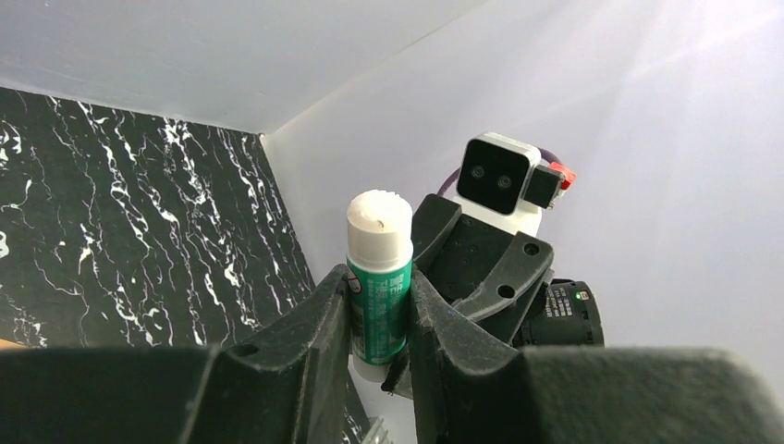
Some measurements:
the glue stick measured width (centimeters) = 1.8
